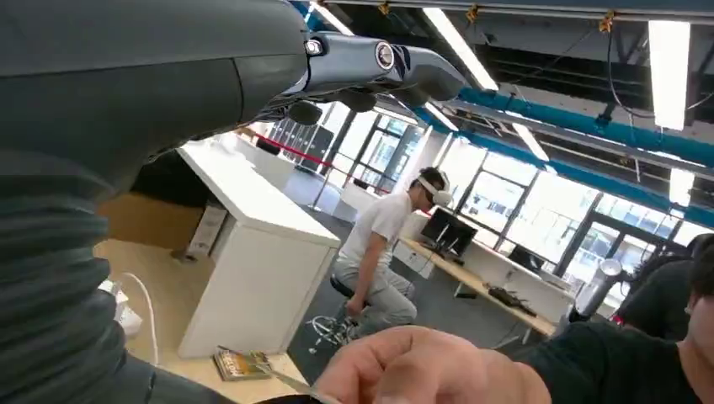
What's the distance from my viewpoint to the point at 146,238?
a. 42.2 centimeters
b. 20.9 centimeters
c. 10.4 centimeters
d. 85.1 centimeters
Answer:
d.
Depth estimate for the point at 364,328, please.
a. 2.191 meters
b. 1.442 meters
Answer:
a.
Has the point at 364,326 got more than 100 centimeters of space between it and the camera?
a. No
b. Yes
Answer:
b.
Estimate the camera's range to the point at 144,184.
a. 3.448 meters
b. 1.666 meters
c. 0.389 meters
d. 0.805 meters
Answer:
d.
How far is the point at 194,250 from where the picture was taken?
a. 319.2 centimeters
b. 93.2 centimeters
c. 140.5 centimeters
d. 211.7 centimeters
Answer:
b.
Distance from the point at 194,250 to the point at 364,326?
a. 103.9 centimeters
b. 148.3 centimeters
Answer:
b.
